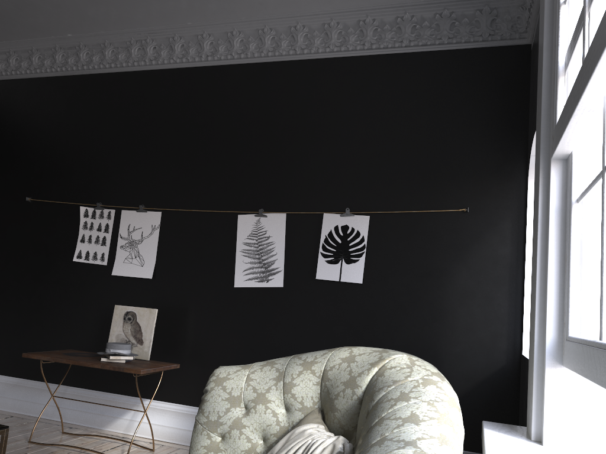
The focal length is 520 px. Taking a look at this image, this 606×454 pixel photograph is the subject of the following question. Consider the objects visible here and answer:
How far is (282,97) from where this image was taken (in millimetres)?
4813

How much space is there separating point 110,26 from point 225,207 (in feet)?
7.42

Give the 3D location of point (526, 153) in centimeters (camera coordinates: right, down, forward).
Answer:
(175, -65, 409)

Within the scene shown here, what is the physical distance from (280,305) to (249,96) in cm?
197

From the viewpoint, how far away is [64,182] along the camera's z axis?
545cm

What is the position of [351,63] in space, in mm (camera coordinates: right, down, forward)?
(433, -1543, 4650)

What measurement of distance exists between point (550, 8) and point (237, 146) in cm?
327

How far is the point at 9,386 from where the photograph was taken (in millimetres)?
5262

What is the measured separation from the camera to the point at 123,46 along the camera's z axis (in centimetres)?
541

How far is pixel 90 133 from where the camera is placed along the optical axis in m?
5.43

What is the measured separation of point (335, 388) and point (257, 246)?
249 centimetres

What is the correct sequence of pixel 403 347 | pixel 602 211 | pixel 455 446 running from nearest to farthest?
pixel 602 211, pixel 455 446, pixel 403 347

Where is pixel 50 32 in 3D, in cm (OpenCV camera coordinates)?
(-266, -216, 552)

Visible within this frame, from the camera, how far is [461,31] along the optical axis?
4329mm

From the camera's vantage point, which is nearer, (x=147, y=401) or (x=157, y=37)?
(x=147, y=401)

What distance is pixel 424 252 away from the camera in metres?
4.22

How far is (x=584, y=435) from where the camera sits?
1832mm

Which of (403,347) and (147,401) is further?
(147,401)

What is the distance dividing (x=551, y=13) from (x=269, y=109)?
10.2ft

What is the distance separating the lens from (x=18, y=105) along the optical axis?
228 inches

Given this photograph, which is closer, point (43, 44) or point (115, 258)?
point (115, 258)

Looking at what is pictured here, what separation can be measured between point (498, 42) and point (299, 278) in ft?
8.30

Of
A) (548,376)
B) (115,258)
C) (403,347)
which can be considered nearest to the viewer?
(548,376)
